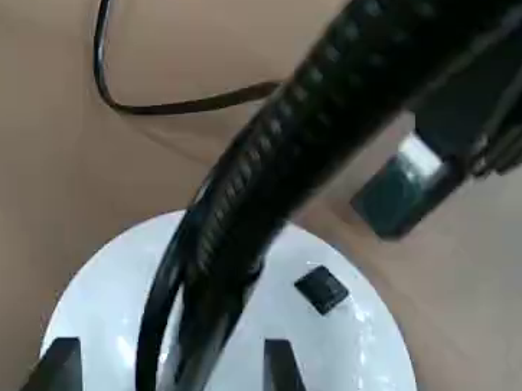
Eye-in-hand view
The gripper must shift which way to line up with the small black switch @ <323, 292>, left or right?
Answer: right
